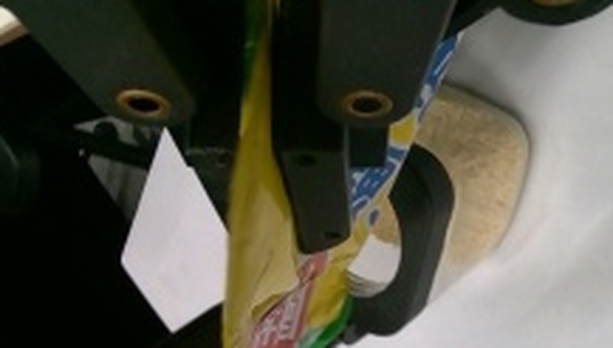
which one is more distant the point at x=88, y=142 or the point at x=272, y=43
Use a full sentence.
Comparing how far the point at x=88, y=142 and the point at x=272, y=43 are from the camera, the farther is the point at x=88, y=142.
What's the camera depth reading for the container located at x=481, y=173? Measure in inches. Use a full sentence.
From the lens, the container located at x=481, y=173 is about 9.1 inches away.
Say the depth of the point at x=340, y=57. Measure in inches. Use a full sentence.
The point at x=340, y=57 has a depth from the camera of 2.6 inches.
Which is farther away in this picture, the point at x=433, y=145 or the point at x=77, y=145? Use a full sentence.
Between the point at x=433, y=145 and the point at x=77, y=145, the object deeper in the scene is the point at x=77, y=145.
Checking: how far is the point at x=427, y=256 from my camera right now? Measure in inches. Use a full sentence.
The camera is separated from the point at x=427, y=256 by 8.0 inches.
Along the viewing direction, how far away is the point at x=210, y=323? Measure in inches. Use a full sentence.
The point at x=210, y=323 sits 9.5 inches from the camera.
